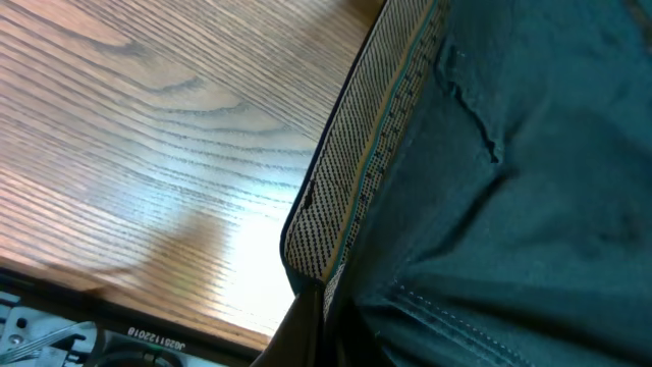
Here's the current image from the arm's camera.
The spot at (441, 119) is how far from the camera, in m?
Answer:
0.223 m
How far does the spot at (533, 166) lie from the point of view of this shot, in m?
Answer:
0.240 m
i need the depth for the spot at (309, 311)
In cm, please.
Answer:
7.4 cm
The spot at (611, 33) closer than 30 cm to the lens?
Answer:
yes
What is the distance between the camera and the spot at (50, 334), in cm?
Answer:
24.7 cm
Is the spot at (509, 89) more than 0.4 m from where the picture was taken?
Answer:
no
